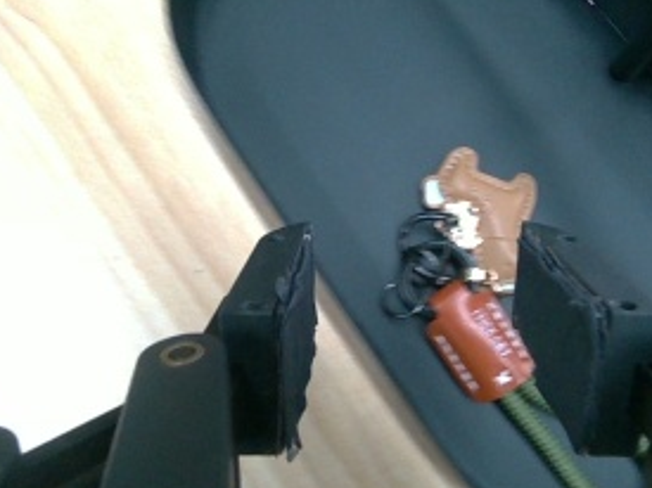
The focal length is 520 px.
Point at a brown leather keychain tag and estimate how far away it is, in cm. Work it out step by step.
Position in the image: (475, 337)
Endpoints: (443, 290), (510, 390)
Apparent size = sqrt((510 - 443)**2 + (390 - 290)**2) = 120 px
Physical size ~ 4.0 cm
Depth = focal length * physical size / apparent size = 520 * 4.0 / 120 = 17.3 cm
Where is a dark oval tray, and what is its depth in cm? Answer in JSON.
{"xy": [373, 60], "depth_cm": 20.7}
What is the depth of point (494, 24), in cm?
20.8
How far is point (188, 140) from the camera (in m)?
0.201
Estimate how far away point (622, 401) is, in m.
0.072
